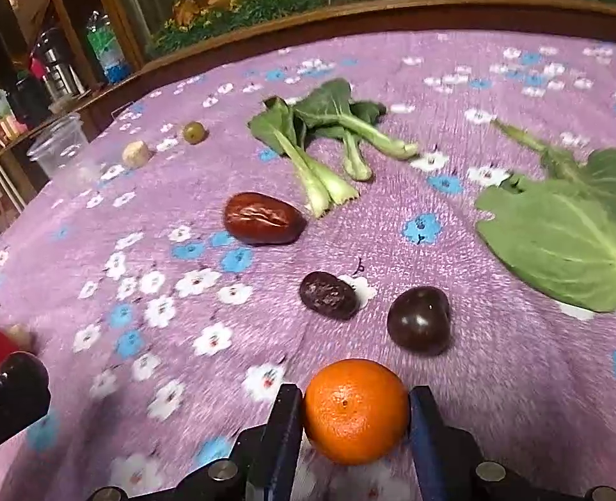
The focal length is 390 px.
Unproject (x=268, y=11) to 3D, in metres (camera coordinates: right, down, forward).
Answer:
(-0.149, -0.795, 1.129)

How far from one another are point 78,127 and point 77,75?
4.778 ft

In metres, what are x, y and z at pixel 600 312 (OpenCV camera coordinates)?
(0.127, 0.024, 0.135)

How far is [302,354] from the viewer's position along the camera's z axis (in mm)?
166

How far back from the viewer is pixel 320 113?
0.314 m

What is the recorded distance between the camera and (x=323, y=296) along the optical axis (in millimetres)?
168

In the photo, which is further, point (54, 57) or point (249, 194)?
point (54, 57)

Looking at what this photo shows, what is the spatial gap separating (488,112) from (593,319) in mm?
215

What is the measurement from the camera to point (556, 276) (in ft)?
0.492

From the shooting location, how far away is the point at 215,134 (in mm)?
394

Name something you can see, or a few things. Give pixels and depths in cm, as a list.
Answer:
- orange (355, 409): 10.1 cm
- red date (263, 217): 21.6 cm
- large green leaf (594, 230): 15.0 cm
- flowered tablecloth (613, 429): 9.9 cm
- dark wrinkled date (329, 294): 16.8 cm

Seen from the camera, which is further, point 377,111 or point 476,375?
point 377,111

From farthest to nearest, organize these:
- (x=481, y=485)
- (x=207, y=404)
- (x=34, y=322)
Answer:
(x=34, y=322), (x=207, y=404), (x=481, y=485)

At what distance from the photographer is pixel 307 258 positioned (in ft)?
0.687

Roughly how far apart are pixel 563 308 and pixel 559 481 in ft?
0.255

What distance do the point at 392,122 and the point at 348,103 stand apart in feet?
0.129

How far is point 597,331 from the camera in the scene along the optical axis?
130 mm

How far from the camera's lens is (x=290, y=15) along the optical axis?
112.0 centimetres
